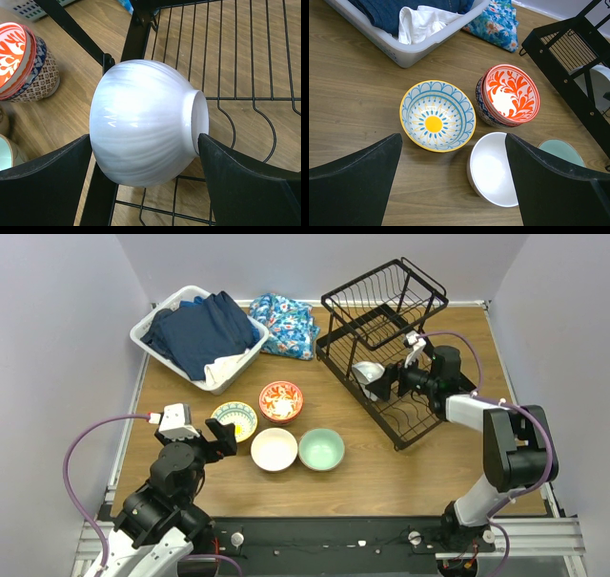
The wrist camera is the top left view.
Does the white bowl at <141, 123> fit in 0.04 m of space side to side?
A. No
B. Yes
Answer: A
Could you check which is nearer to the camera, the dish rack at <136, 35> or the white bowl at <141, 123>?
A. the white bowl
B. the dish rack
Answer: A
